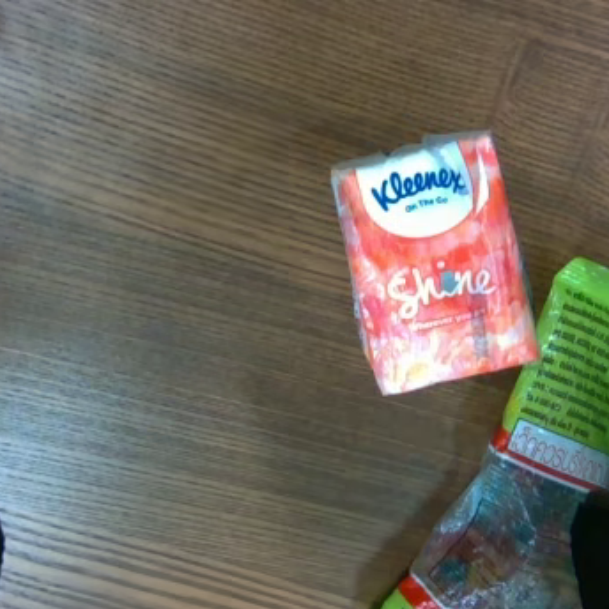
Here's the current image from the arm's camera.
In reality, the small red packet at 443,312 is 50 mm wide.
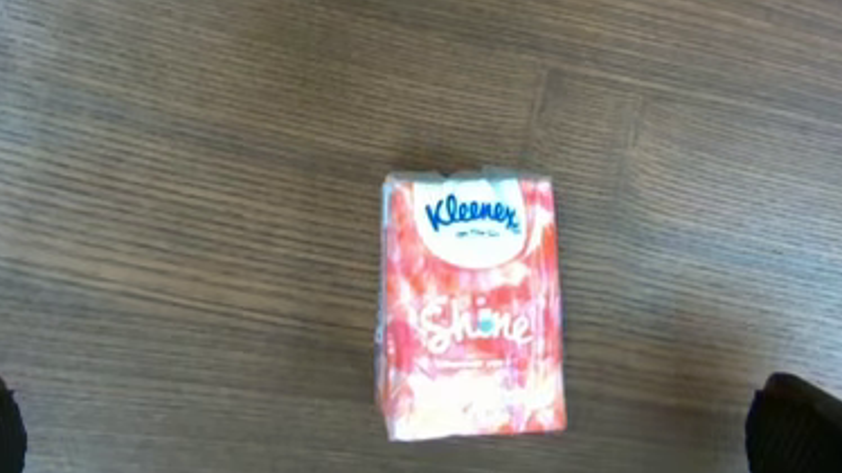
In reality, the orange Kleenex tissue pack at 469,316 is 51 mm wide.
